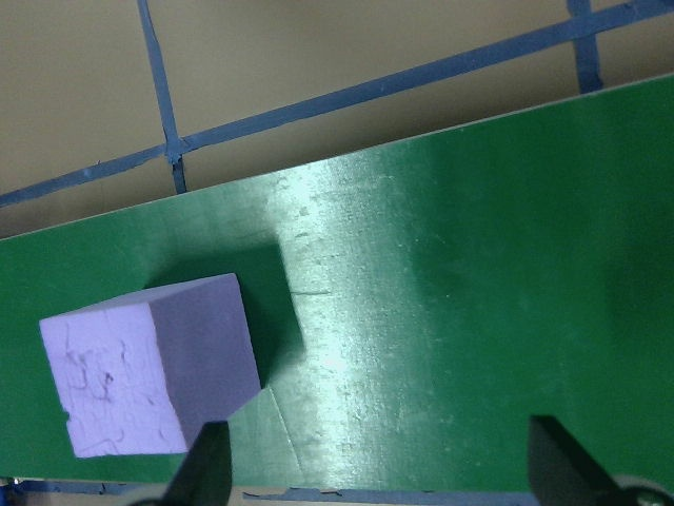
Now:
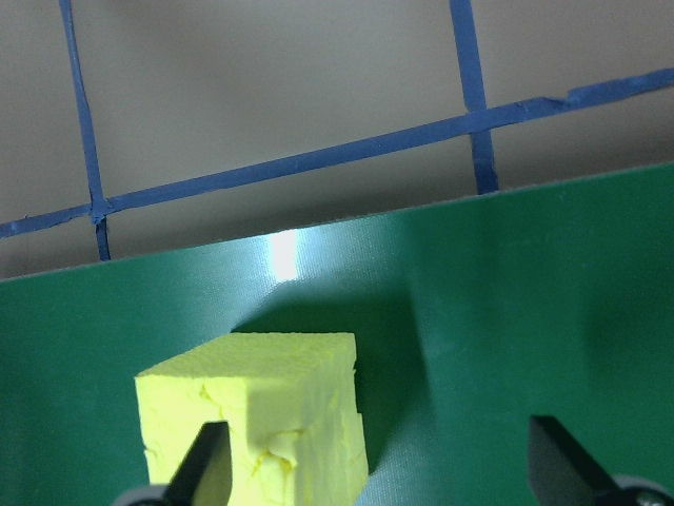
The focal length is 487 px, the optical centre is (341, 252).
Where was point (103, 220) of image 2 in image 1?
[180, 160]
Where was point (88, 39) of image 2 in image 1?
out of view
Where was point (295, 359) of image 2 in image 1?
moved
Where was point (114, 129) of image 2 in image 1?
[186, 65]
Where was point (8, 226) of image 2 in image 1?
[81, 172]
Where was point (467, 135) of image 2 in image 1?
[569, 42]
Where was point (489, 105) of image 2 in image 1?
[594, 9]
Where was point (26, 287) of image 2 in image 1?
[123, 220]
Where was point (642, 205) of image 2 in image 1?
out of view
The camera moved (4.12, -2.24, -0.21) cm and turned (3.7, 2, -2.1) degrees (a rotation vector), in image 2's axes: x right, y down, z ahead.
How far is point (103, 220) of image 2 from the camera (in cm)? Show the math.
Same point in image 1: (180, 160)
Lens distortion: small
Corrected for the turn = (180, 160) rotated by (-3.7, -2, 2.1) degrees = (166, 185)
Disparity in x = 166 - 103 = 63 px
Pixels from centre = 166 - 341 = -175 px
Depth = (focal length * move right - pixels from centre * move ahead) / disparity = (487 * 4.12 - (-175) * (-0.21)) / 63 = (2006.44 - 36.75) / 63 = 1969.69 / 63 = 31.3 cm
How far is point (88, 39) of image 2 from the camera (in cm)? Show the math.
Same point in image 1: out of view, so can't triangulate
Depth by eye ≈ 31.5 cm
